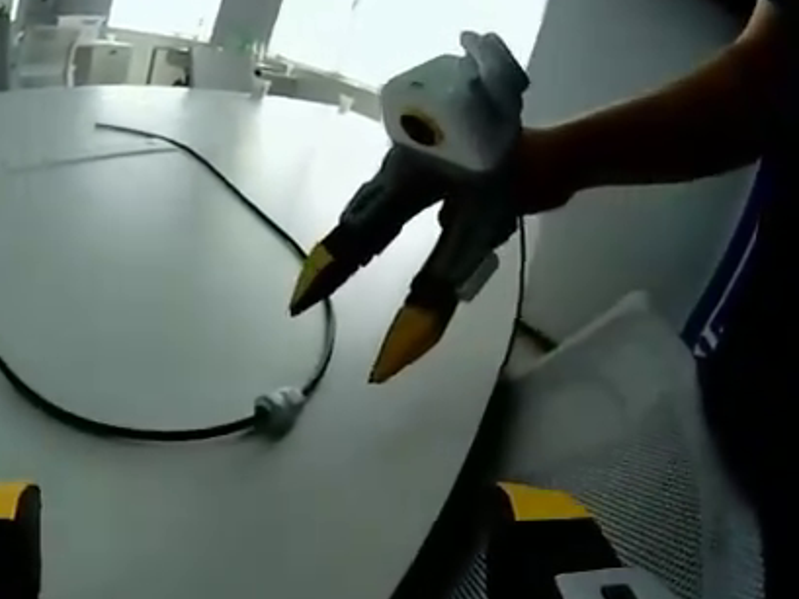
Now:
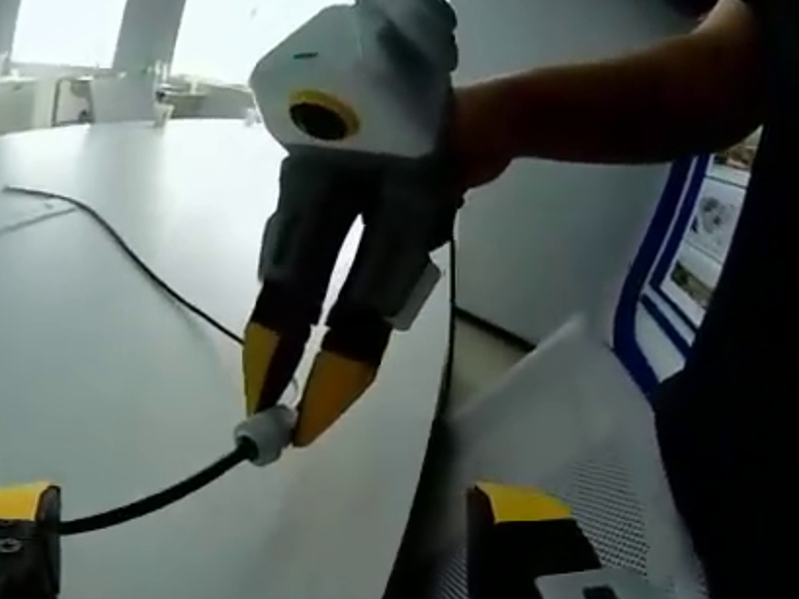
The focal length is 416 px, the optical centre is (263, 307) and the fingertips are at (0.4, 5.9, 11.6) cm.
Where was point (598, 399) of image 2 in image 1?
[655, 365]
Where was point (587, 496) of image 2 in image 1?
[643, 457]
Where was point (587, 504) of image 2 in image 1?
[642, 464]
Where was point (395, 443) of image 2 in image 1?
[460, 393]
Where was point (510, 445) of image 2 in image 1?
[572, 404]
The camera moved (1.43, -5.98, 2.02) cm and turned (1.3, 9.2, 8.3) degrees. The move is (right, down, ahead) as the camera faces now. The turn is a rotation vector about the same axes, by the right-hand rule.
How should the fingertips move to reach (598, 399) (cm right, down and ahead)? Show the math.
Match in image 1: (655, 365)
Lens distortion: too large to triangulate
Depth by eye ≈ 22.8 cm
Right of the camera ≈ 24.9 cm
Down from the camera ≈ 6.8 cm
Offset = (right, down, depth) - fingertips = (24.9, 6.8, 22.8) - (0.4, 5.9, 11.6) = (24.5, 0.9, 11.2) cm
Is that point where the fingertips would close? no
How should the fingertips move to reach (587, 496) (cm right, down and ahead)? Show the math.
Match in image 1: (643, 457)
Lens distortion: too large to triangulate
Depth by eye ≈ 19.0 cm
Right of the camera ≈ 21.3 cm
Down from the camera ≈ 12.5 cm
Offset = (right, down, depth) - fingertips = (21.3, 12.5, 19.0) - (0.4, 5.9, 11.6) = (20.9, 6.6, 7.4) cm
Is that point where the fingertips would close? no
